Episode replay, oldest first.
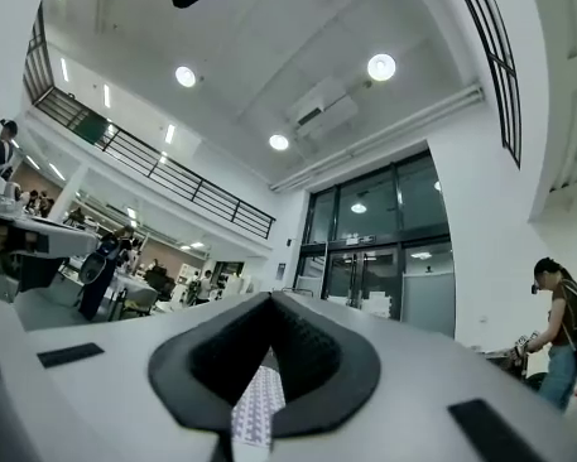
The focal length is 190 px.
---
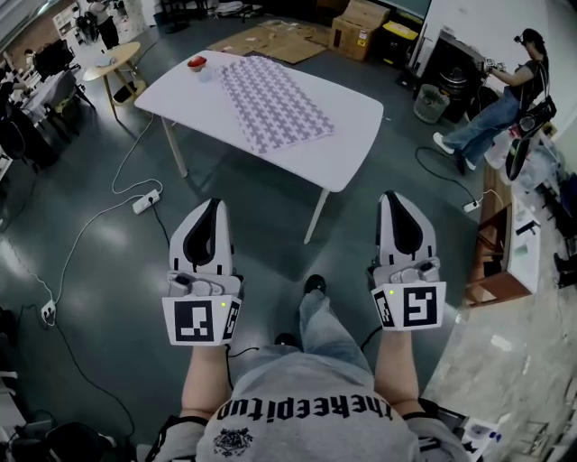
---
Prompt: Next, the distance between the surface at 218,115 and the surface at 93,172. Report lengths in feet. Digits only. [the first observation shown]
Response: 13.0

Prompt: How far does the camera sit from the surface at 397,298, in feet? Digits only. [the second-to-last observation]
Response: 12.0

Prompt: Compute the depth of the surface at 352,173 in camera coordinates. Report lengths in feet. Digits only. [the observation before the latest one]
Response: 16.6

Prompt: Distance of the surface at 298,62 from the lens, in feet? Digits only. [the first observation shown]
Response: 10.6

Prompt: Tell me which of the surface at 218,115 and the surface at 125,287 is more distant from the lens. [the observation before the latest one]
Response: surface at 218,115

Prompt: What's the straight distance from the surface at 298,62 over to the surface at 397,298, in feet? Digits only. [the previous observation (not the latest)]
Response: 17.9

